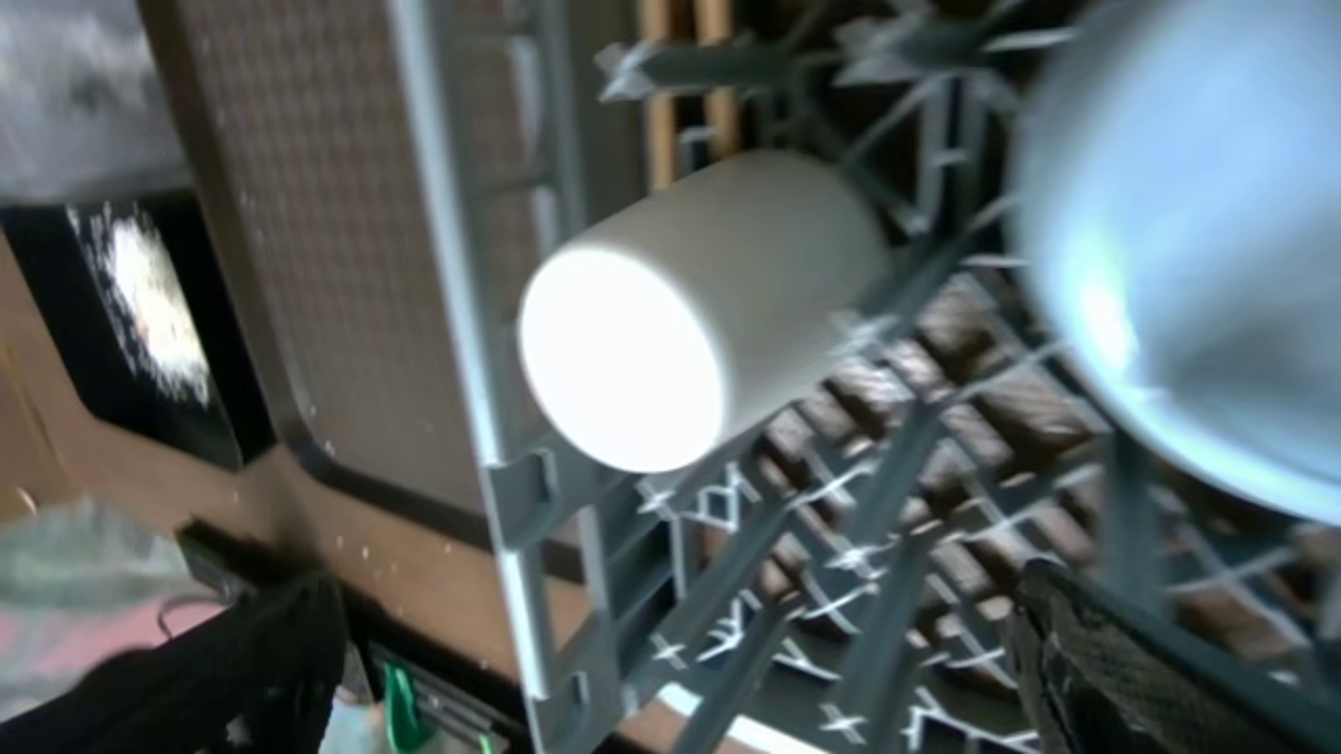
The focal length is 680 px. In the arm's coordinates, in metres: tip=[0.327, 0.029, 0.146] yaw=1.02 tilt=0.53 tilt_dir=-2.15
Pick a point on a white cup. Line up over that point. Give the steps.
White cup: at (682, 331)
Going straight down, the gripper lands at: (911, 316)
Offset right in the image ≈ -0.027 m
Offset up in the image ≈ 0.022 m, ignoring height (the point only appears below the landing spot because of the viewpoint)
Image right, in the arm's axes = (cos(yaw), sin(yaw)) = (cos(1.02), sin(1.02)) = (0.523, 0.852)
Image up, in the arm's axes = (-sin(yaw), cos(yaw)) = (-0.852, 0.523)
Move = offset right × image right + offset up × image up = -0.027 × (0.523, 0.852) + 0.022 × (-0.852, 0.523) = (-0.033, -0.011) m
New position = tip + move = (0.327, 0.029) + (-0.033, -0.011) = (0.294, 0.018) m
Length of the move = √((-0.033)² + (-0.011)²) = 0.035 m
Lined up to begin with (within 0.02 m)? 0.035 ≥ 0.02, so no
